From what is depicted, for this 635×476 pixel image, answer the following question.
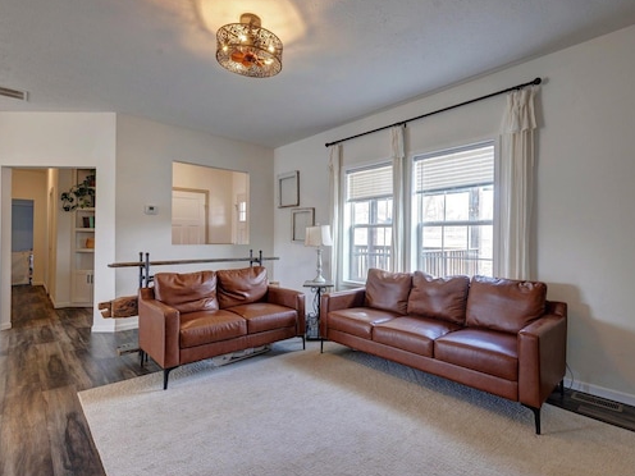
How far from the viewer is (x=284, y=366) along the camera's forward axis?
340 cm

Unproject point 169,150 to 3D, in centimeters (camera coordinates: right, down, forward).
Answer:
(-213, -128, 518)

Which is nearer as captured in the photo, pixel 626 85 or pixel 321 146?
pixel 626 85

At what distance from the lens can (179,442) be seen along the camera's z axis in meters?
2.19

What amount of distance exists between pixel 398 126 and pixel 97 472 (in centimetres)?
401

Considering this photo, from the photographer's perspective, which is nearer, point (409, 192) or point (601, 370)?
point (601, 370)

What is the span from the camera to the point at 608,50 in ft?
8.54

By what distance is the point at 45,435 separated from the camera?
2292 millimetres

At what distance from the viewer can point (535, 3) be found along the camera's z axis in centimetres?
226

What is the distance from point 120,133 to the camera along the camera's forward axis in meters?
4.75

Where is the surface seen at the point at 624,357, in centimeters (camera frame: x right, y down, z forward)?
(234, 91, 254)

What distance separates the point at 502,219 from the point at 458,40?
1618 millimetres

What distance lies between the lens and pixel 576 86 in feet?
9.08

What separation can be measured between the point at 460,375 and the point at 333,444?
1.08 metres

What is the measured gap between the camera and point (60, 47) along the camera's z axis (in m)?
3.04

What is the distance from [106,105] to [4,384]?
125 inches

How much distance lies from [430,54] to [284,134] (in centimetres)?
297

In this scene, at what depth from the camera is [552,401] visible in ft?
8.61

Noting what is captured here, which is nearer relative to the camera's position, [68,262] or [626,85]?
[626,85]

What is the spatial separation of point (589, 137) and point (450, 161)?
1270 mm

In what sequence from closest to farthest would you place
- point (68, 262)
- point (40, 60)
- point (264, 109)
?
point (40, 60), point (264, 109), point (68, 262)

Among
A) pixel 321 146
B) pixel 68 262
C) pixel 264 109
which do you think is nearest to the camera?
pixel 264 109

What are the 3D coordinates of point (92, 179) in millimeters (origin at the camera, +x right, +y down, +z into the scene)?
(-3961, -1038, 6388)
